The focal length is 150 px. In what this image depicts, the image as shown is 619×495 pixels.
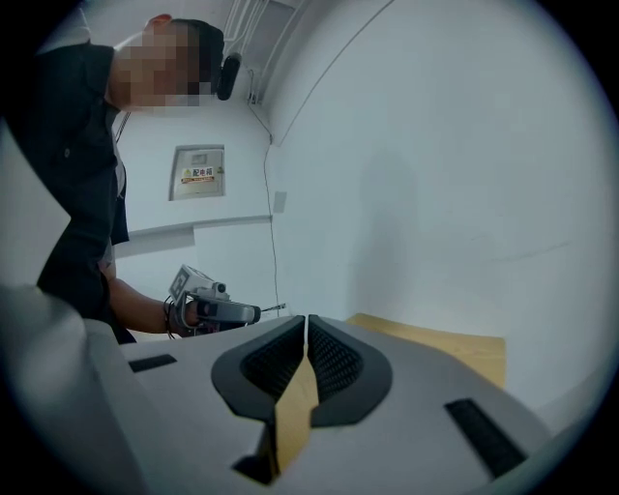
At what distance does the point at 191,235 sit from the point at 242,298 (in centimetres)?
64.9

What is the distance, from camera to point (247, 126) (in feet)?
3.90

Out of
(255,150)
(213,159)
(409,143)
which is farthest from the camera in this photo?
(255,150)

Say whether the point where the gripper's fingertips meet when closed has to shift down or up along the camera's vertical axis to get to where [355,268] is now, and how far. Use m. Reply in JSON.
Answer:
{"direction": "down", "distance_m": 0.055}

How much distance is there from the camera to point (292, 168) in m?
1.00

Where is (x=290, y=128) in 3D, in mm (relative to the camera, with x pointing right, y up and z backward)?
(-144, 904, -945)

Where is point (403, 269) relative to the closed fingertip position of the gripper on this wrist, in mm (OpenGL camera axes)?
(346, -33, -362)

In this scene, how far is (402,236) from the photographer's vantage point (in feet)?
1.50

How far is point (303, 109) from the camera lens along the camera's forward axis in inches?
30.82

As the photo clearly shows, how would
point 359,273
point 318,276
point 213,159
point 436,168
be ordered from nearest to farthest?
point 436,168, point 359,273, point 318,276, point 213,159

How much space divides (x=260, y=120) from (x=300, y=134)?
87.1 centimetres

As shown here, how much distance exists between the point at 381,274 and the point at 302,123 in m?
1.04

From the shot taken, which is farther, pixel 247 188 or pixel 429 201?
pixel 247 188

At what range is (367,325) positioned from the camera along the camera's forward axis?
21.01 inches

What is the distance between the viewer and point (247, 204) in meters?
1.12

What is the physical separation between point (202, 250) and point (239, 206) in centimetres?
44.8

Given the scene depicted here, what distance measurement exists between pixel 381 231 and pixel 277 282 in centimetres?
94.8

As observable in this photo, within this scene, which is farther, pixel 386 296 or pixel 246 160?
pixel 246 160

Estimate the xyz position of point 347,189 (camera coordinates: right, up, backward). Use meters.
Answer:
(0.174, 0.256, -0.629)

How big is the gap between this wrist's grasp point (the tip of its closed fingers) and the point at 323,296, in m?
0.83

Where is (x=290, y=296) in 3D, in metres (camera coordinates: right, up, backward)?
(-0.166, -0.454, -1.251)

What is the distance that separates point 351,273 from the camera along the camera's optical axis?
68.5 centimetres

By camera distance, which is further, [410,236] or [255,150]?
[255,150]

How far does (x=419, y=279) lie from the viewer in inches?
16.63

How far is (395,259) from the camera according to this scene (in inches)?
19.43

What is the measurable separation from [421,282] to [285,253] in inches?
40.49

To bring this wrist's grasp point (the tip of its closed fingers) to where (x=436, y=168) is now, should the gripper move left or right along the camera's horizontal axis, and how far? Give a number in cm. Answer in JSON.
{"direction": "right", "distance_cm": 38.2}
